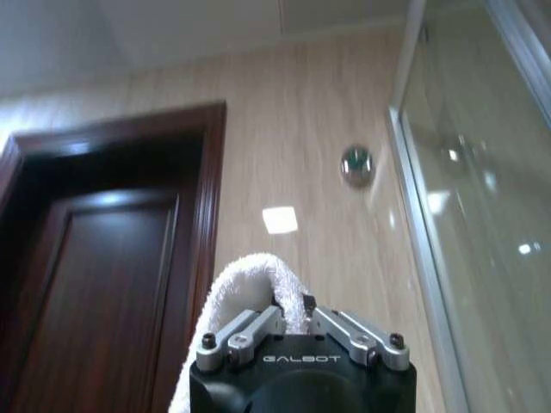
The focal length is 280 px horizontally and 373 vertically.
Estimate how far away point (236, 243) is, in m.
0.738
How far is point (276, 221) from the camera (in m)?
0.745
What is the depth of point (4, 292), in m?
0.889
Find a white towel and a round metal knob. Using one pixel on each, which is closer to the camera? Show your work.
White towel: pixel (270, 274), depth ≈ 19.0 cm
Round metal knob: pixel (356, 161), depth ≈ 74.2 cm
Comparison: 19.0 < 74.2
Closer: white towel
